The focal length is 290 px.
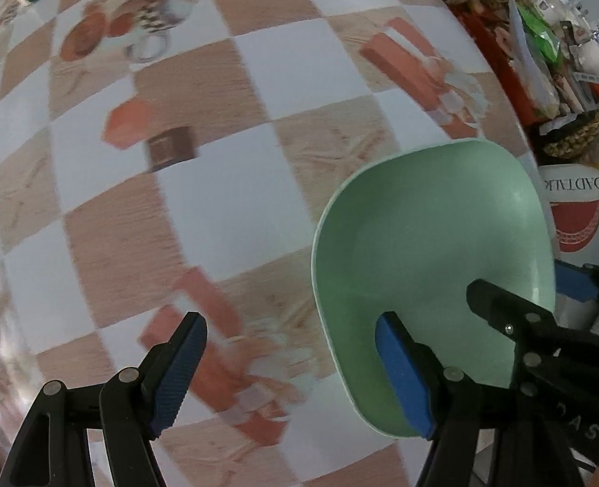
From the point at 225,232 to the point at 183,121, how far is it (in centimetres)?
6.9

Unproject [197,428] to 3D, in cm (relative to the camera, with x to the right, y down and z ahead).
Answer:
(-6.0, 11.1, 13.9)

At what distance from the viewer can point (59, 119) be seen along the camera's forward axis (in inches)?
5.17

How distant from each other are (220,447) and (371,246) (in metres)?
0.15

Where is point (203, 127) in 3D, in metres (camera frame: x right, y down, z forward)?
(-0.054, -0.064, 0.145)

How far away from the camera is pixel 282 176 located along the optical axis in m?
0.15

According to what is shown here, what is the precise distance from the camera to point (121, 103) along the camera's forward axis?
0.455ft

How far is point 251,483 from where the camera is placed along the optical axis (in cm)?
14.1

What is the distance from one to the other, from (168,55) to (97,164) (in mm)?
84

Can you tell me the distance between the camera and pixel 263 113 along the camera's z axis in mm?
151

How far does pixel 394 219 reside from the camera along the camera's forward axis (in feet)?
0.45

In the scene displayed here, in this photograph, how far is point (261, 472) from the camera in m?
0.14

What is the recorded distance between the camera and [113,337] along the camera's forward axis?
13.6 centimetres

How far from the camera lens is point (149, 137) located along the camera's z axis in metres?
0.14

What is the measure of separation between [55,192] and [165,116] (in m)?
0.09

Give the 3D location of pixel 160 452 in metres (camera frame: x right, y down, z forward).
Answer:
(-0.091, 0.139, 0.137)

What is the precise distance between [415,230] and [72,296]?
202mm

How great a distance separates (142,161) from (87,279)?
0.08m
